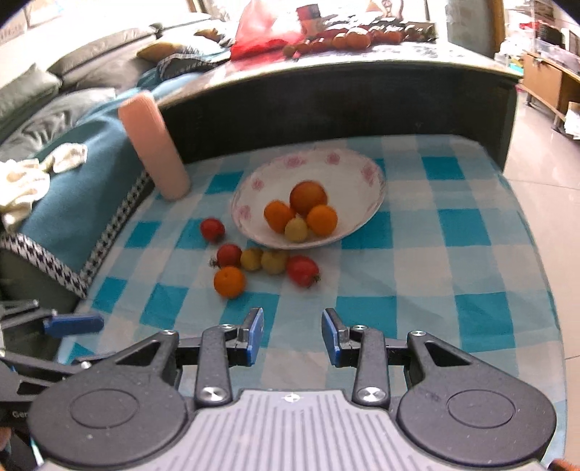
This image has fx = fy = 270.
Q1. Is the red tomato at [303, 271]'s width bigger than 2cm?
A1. yes

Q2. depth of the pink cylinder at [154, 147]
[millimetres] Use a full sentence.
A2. The range from the camera to the pink cylinder at [154, 147] is 350mm.

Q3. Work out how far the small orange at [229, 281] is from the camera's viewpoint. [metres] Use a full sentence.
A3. The range from the camera to the small orange at [229, 281] is 0.262m.

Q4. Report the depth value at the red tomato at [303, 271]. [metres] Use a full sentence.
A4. The red tomato at [303, 271] sits 0.253m from the camera.

